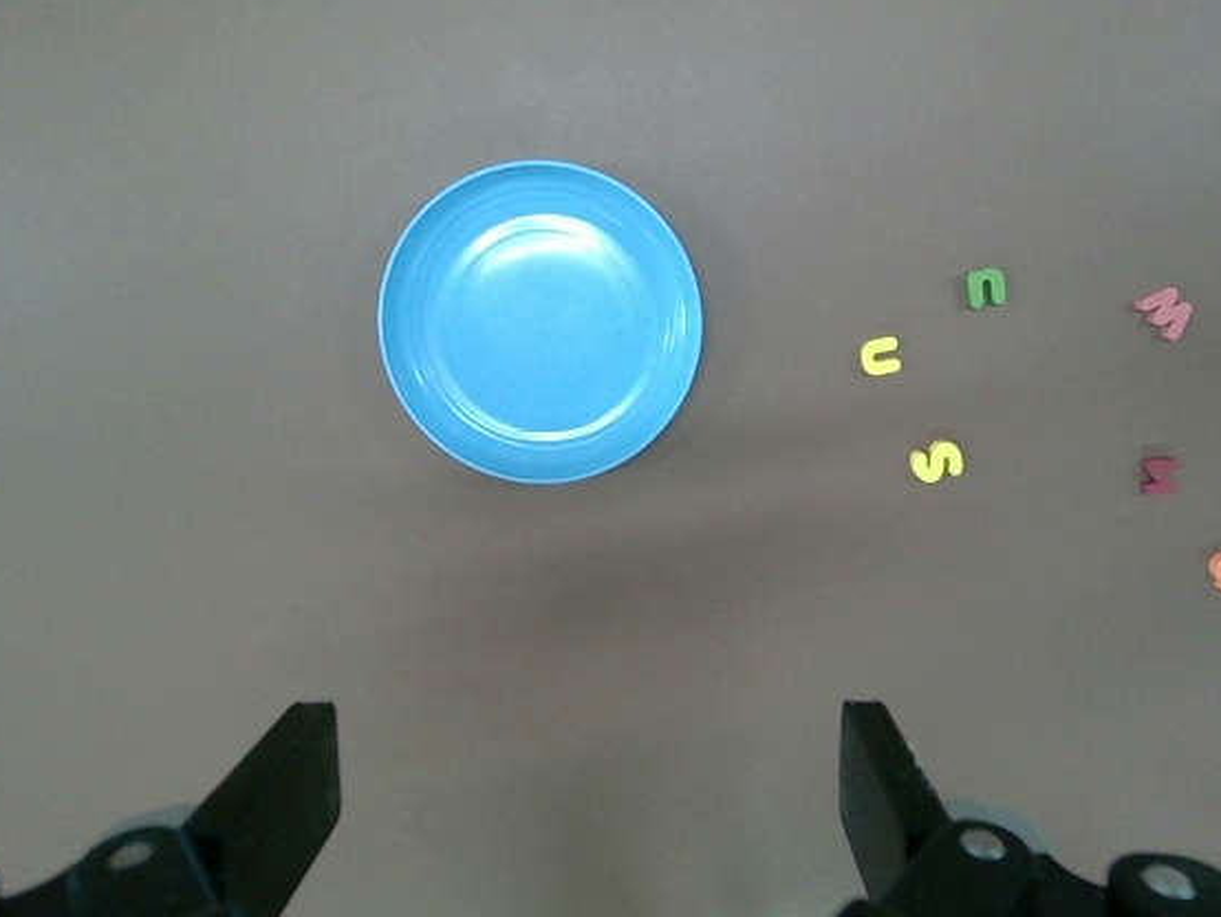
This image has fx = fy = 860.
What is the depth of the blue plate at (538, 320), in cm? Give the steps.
Actual size ≈ 20.0 cm
Opposite edges: (377, 322), (704, 322)
Size in the image = 704 − 377 = 327 px
Depth = focal length × actual size / size in the image = 860 × 20.0 / 327 = 52.6 cm
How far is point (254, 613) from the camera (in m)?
0.571
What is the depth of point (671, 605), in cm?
57.6
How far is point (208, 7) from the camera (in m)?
0.512
